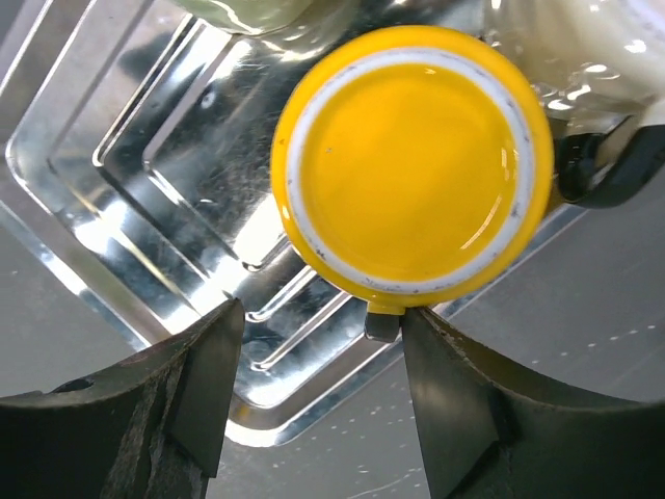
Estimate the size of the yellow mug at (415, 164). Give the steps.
Real size ≈ 7.7 cm
Edges: (279, 207), (547, 123)
Apparent size = √((547 − 279)² + (207 − 123)²) = 281 px
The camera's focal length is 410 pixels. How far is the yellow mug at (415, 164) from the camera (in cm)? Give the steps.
Distance = focal length × real size / apparent size = 410 × 7.7 / 281 = 11.2 cm
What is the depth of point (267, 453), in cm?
26.2
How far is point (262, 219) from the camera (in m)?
0.218
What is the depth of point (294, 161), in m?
0.117
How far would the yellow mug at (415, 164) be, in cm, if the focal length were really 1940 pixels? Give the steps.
Distance = focal length × real size / apparent size = 1940 × 7.7 / 281 = 53.2 cm
